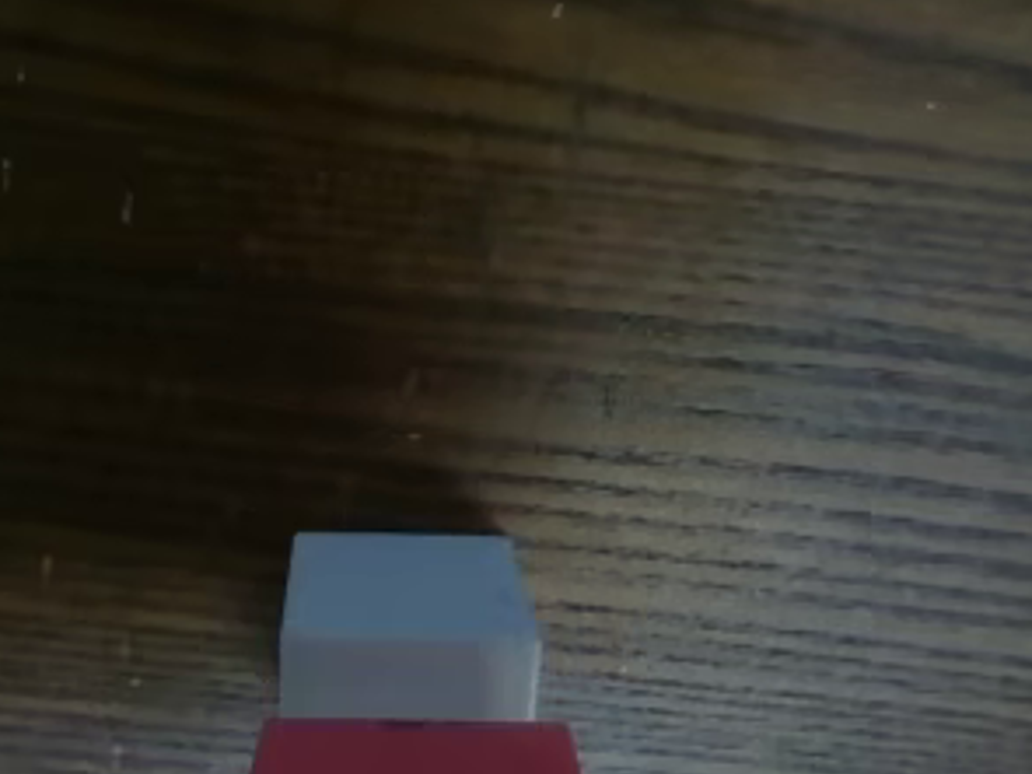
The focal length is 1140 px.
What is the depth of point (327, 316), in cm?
12.7
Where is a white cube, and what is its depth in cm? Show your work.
Location: (411, 635)
Edge pixels: (285, 623), (537, 630)
Apparent span = √((537 − 285)² + (630 − 623)²) = 252 px
Real span ≈ 2.4 cm
Depth = focal length × real span / apparent span = 1140 × 2.4 / 252 = 10.9 cm
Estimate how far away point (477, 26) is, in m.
0.12
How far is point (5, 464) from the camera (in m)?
0.13
